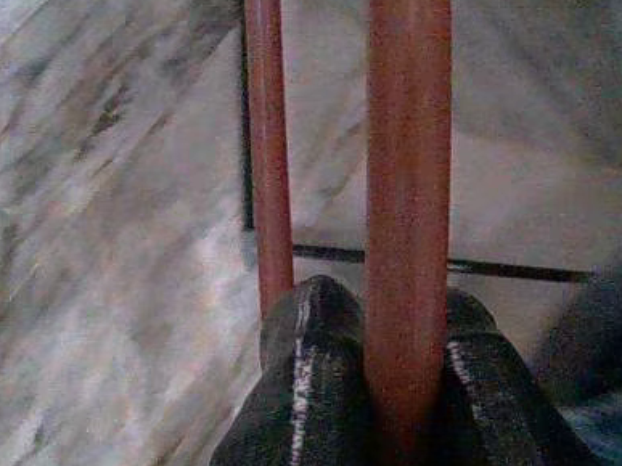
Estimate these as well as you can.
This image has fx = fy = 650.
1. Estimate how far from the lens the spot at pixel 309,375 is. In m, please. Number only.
0.064
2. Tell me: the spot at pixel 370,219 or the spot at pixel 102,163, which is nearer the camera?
spot at pixel 370,219
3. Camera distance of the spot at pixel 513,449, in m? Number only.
0.057
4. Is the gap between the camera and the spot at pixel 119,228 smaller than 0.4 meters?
No
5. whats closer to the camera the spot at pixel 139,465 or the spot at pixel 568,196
spot at pixel 139,465
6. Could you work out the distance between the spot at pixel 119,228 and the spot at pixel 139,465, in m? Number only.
0.314
